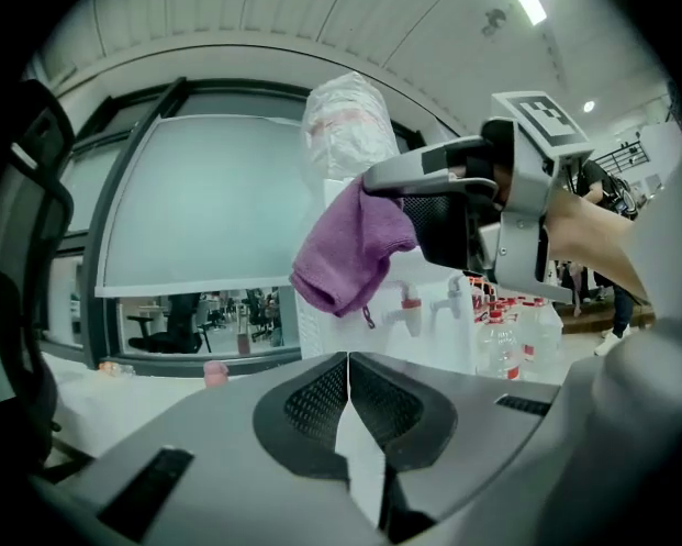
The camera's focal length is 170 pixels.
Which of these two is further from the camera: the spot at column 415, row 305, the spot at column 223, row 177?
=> the spot at column 223, row 177
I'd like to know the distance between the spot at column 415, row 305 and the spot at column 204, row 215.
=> 96.1cm
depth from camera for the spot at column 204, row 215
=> 67.0cm
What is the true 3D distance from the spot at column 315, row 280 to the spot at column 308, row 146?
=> 35.4cm
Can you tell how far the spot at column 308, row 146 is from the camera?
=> 32.4cm
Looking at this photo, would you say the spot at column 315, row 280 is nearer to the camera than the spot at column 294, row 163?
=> yes
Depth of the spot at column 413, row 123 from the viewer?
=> 148.9cm
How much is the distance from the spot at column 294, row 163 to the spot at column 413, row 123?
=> 170.2cm
